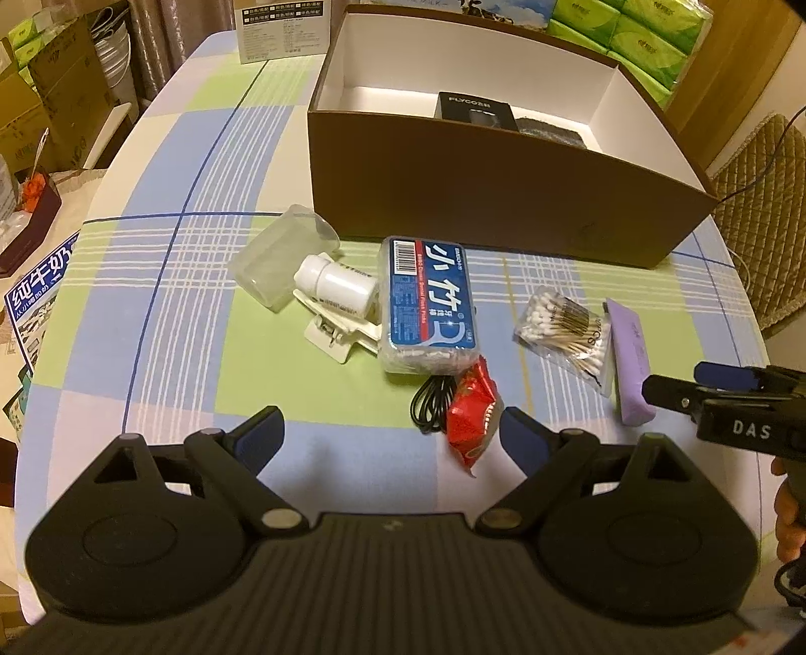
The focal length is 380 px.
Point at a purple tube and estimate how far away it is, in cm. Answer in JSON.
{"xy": [629, 357], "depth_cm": 25.2}
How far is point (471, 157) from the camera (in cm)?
21.9
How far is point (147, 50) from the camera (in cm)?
93.2
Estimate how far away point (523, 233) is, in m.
0.286
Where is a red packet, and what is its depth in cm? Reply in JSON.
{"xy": [472, 415], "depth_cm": 20.5}
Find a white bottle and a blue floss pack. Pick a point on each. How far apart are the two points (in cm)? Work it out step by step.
White bottle: pixel (338, 280), depth ~ 21.9 cm
Blue floss pack: pixel (428, 302), depth ~ 21.3 cm
Offset across the image ~ 5.4 cm
Depth offset = 21.9 - 21.3 = 0.6 cm
Total distance = sqrt(offset across the image**2 + depth offset**2) = sqrt(5.4**2 + 0.6**2) = 5.4 cm
